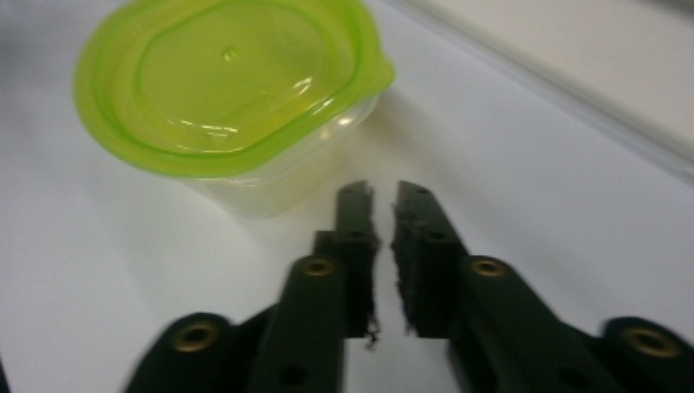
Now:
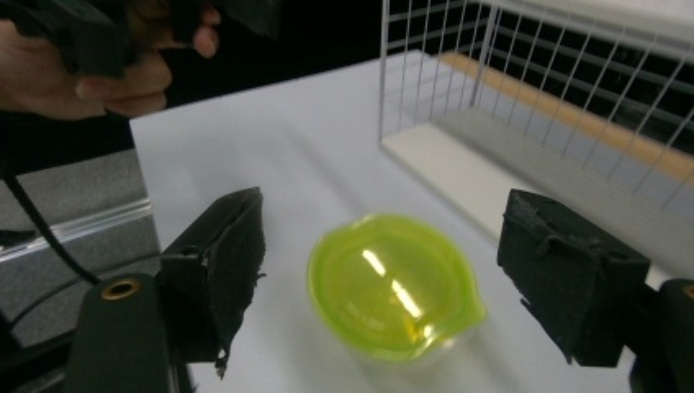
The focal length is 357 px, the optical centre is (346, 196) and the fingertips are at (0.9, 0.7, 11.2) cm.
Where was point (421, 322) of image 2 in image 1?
[289, 106]
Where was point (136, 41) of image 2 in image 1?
out of view
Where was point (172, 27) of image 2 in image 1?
out of view
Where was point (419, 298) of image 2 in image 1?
[284, 76]
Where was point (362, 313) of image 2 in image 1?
[194, 123]
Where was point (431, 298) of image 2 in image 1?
[303, 73]
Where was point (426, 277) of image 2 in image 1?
[291, 46]
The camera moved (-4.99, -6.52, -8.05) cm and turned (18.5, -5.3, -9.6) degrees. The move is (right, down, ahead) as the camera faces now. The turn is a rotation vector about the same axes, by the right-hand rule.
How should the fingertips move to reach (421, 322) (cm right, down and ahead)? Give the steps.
Same point in image 1: (289, 106)
Lens distortion: small
With the camera's turn undone = (289, 106) rotated by (-18.5, 5.3, 9.6) degrees = (329, 218)
Disparity in y = 218 - 322 = -104 px
Pixels from centre = 218 - 196 = 22 px
Depth = (focal length × move down - pixels from centre × move ahead) / disparity = (357 × (-6.52) - 22 × (-8.05)) / (-104) = (-2327.64 - (-177.1)) / (-104) = -2150.54 / (-104) = 20.7 cm
Right of the camera = (x - centre x) × depth / focal length = (421 - 346) × 20.7 / 357 = 4.3 cm
Down from the camera = (y - centre y) × depth / focal length = (322 - 196) × 20.7 / 357 = 7.3 cm
Offset = (right, down, depth) - fingertips = (4.3, 7.3, 20.7) - (0.9, 0.7, 11.2) = (3.4, 6.6, 9.5) cm
Is that point where the fingertips would close? no
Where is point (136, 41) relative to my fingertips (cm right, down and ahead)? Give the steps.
Same point in image 1: out of view, so can't triangulate
Estimated depth ≈ 22.8 cm
Right of the camera = (x - centre x) × depth / focal length = (136 - 346) × 22.8 / 357 = -13.4 cm
Down from the camera = (y - centre y) × depth / focal length = (41 - 196) × 22.8 / 357 = -9.9 cm
Offset = (right, down, depth) - fingertips = (-13.4, -9.9, 22.8) - (0.9, 0.7, 11.2) = (-14.3, -10.6, 11.6) cm
Is that point where the fingertips would close? no
